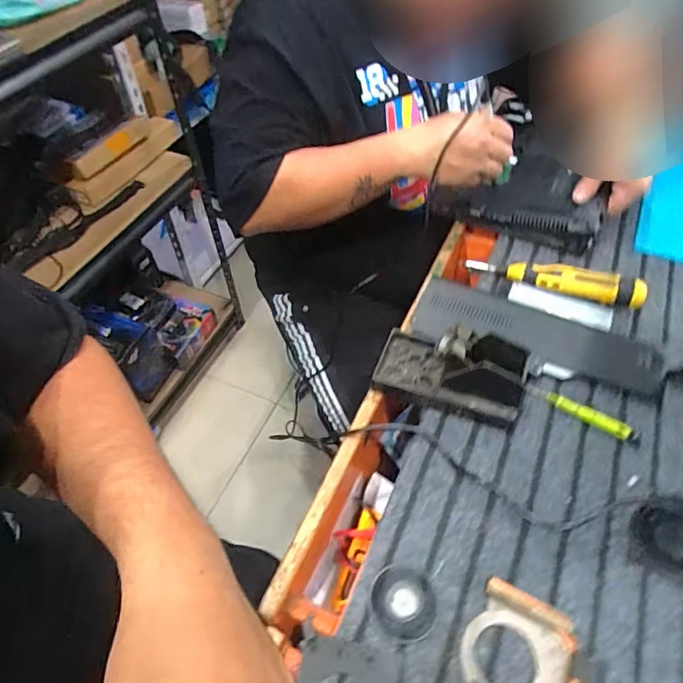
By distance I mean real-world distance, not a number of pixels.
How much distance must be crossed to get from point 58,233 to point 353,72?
719 mm

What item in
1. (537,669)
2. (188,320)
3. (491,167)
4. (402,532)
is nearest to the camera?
(537,669)

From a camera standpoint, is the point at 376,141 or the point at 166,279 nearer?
the point at 376,141

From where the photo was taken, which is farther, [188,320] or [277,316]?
[188,320]

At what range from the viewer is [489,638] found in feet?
1.356

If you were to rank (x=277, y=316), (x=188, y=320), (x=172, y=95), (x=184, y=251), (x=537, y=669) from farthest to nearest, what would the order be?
(x=184, y=251)
(x=188, y=320)
(x=172, y=95)
(x=277, y=316)
(x=537, y=669)

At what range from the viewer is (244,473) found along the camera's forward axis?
4.480 feet

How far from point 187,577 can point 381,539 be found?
272 mm

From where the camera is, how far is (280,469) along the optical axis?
4.454 ft

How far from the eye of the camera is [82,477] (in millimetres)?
281

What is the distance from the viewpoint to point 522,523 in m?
0.469

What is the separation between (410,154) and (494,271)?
19.4 centimetres

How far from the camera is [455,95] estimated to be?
806 millimetres

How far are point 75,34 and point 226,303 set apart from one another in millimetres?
820

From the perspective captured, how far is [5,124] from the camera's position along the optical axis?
106.9cm

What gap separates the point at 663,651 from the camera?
1.324 feet

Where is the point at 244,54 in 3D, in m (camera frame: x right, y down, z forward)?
(-0.136, -0.402, 0.691)

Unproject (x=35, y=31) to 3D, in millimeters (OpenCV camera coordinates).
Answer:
(-498, -505, 806)

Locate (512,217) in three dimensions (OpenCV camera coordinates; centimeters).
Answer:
(24.8, -18.1, 71.5)

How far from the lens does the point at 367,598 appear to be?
0.432 m

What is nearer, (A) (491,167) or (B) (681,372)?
(B) (681,372)

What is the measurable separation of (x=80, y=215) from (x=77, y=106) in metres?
0.316

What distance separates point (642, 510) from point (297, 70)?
2.183ft
